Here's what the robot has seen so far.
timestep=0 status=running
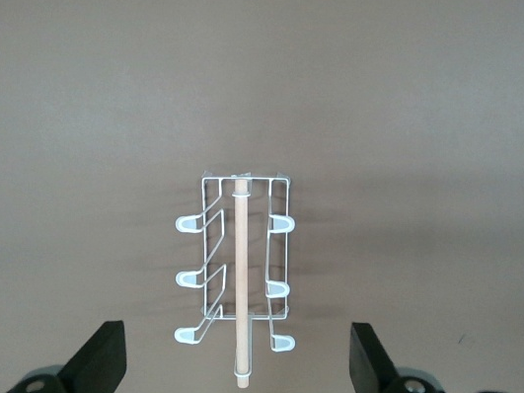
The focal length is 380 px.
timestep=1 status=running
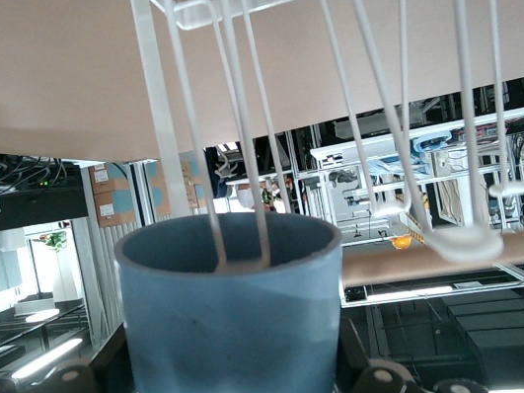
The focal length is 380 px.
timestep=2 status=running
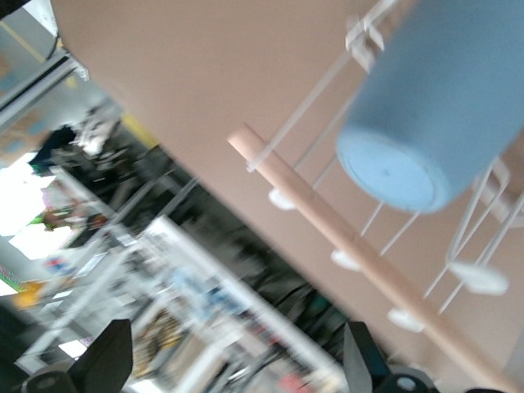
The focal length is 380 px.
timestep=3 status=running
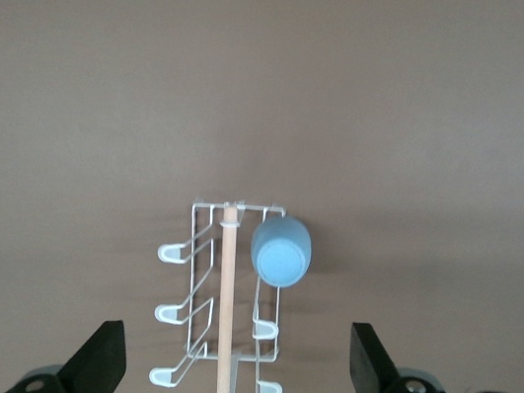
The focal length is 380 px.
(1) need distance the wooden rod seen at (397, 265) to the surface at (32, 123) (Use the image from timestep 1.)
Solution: About 0.454 m
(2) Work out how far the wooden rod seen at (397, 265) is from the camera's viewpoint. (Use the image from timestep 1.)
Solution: About 0.166 m
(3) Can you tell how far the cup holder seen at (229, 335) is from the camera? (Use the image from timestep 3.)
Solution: About 0.398 m
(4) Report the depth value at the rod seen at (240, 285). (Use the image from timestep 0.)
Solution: About 0.435 m
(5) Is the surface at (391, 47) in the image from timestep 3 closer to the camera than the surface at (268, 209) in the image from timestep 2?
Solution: Yes
